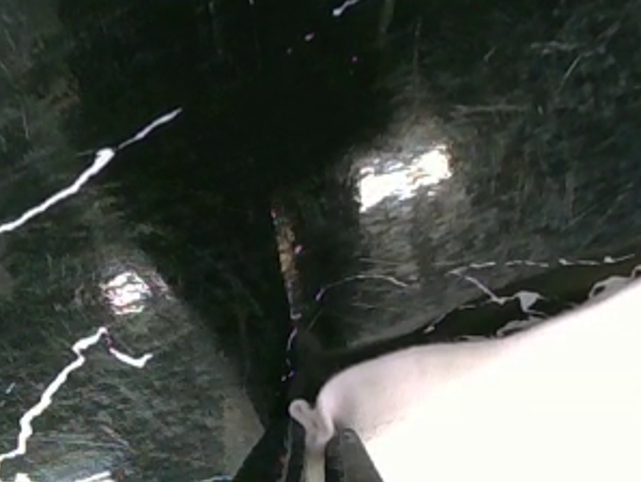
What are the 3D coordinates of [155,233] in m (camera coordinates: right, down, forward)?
(-0.023, -0.001, 0.117)

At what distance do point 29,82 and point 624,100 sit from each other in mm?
75

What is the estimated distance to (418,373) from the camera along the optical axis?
0.137 meters

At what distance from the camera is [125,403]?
0.138m

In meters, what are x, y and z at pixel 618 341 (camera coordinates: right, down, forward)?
(0.049, 0.016, 0.136)

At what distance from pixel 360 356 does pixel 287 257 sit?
0.024m

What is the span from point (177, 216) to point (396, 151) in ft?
0.101

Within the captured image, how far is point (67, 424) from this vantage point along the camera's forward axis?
14.0 centimetres

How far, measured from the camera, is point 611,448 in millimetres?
153

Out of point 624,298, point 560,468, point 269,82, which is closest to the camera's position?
point 269,82

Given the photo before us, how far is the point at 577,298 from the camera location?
133 millimetres

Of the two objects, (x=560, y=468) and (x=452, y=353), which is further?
(x=560, y=468)

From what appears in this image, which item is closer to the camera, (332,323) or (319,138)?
(319,138)

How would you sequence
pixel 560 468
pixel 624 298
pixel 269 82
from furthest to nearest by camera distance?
pixel 560 468 → pixel 624 298 → pixel 269 82

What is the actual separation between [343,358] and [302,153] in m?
0.039

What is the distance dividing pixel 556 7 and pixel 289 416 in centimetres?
7.8

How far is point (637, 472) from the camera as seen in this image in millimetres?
158

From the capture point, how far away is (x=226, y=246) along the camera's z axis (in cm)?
12.0

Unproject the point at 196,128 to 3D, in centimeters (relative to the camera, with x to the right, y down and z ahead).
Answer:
(-1.6, -1.4, 10.8)

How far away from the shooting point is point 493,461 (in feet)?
0.502

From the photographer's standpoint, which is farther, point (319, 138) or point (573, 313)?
point (573, 313)

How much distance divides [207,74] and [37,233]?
0.034 m

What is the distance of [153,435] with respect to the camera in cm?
14.4
